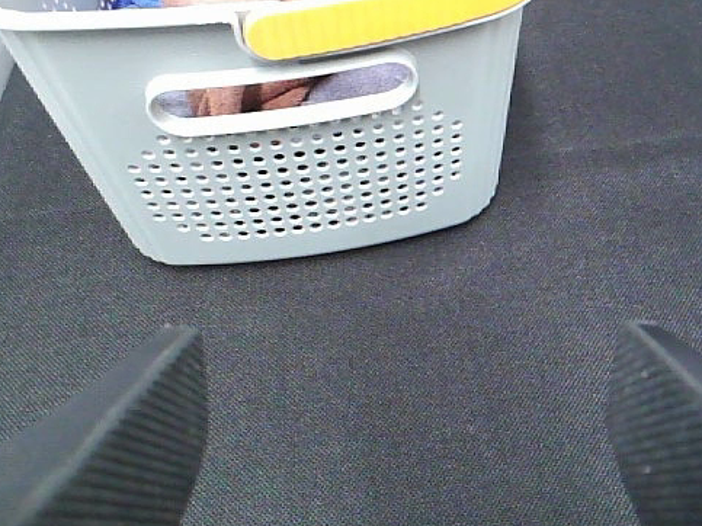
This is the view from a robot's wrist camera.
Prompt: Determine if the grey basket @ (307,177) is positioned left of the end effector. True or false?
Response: true

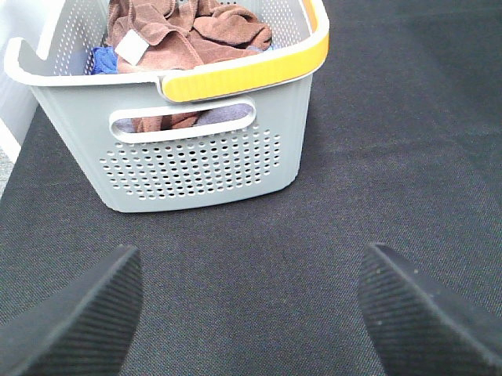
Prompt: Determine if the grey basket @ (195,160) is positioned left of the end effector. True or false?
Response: true

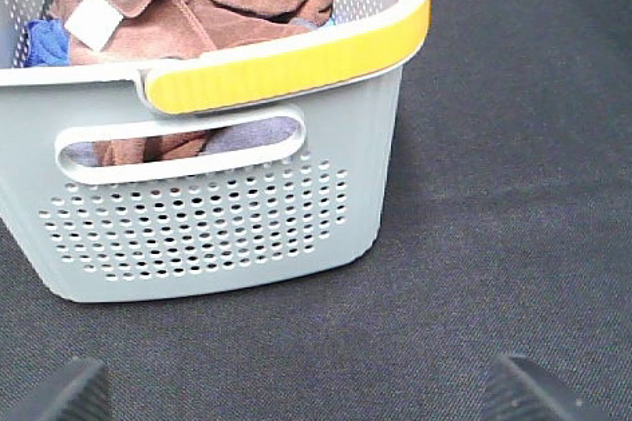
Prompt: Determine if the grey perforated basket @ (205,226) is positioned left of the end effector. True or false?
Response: true

